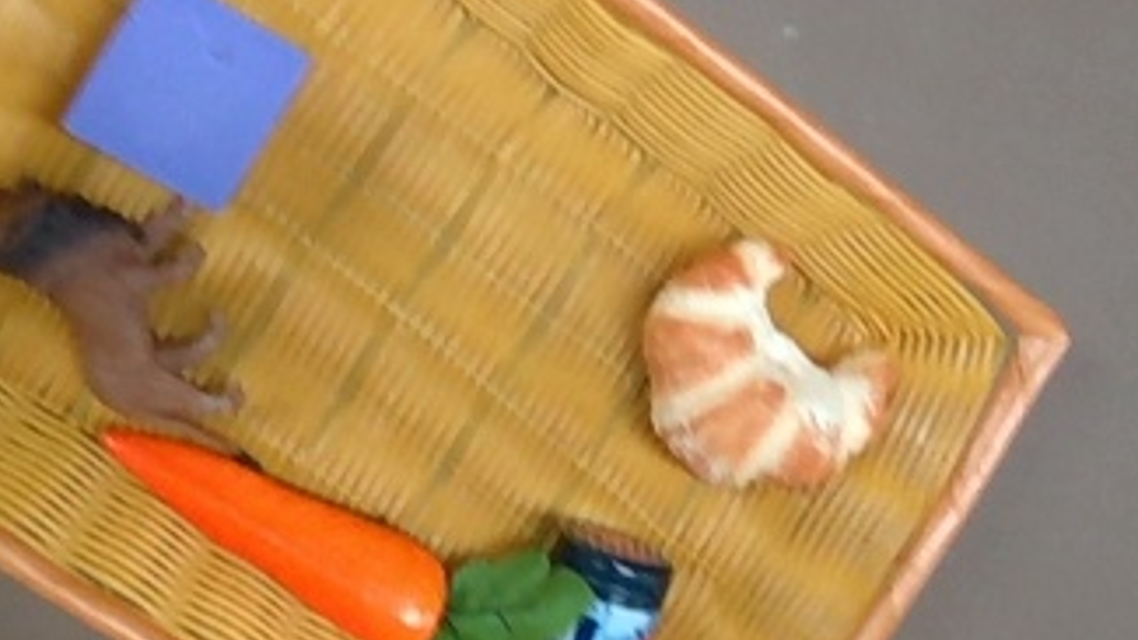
Moving sideways, through which edge could the carrot leave the frame after the shorter trip: right or left? -> Left.
Should the robot plan a narrower path for the yellow wicker tray seen at (512, 141) than for the carrot? -> No.
When sorting by increasing size, is it an error if the yellow wicker tray seen at (512, 141) comes earlier than the carrot? -> Yes.
Which image half, left or right, should the arm drop a lid in so it is on the other side from the carrot? -> Right.
